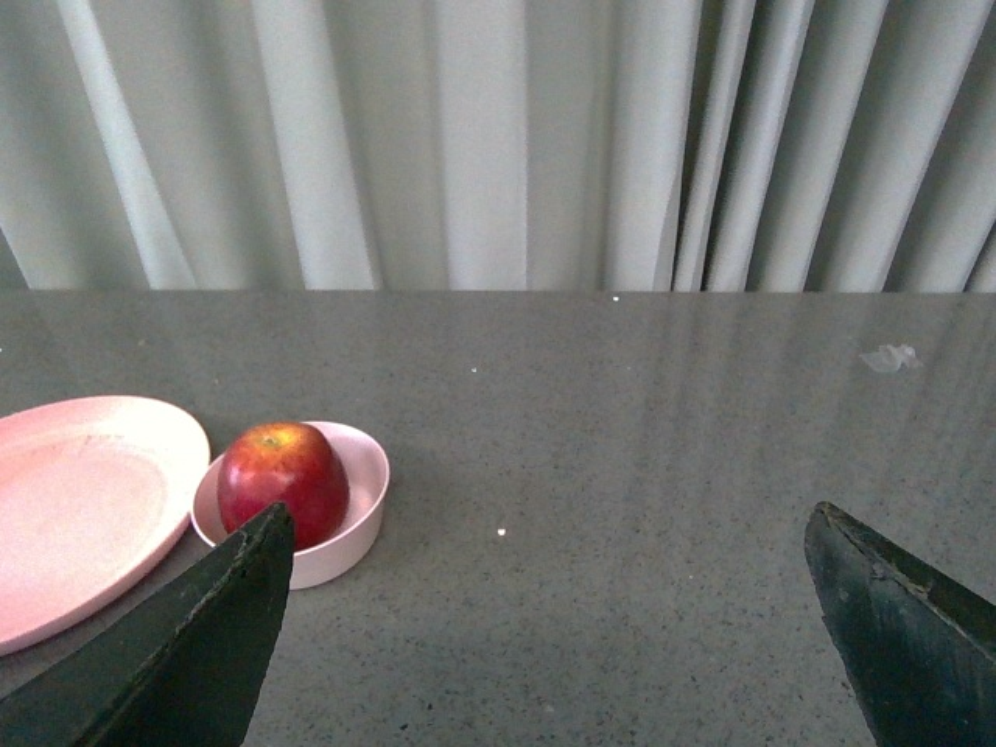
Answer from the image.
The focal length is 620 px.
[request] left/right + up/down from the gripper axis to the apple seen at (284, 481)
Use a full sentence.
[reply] It's 13.0 centimeters to the left and 15.5 centimeters down in the gripper's frame.
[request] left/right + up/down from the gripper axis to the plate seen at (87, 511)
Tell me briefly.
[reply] It's 28.7 centimeters to the left and 21.5 centimeters down.
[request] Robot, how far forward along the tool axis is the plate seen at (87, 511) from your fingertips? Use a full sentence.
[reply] The along-axis distance from the fingertips to the plate seen at (87, 511) works out to 23.9 centimeters.
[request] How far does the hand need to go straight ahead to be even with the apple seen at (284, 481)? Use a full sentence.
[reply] For the fingertips to be even with the apple seen at (284, 481), the arm must advance 19.8 centimeters.
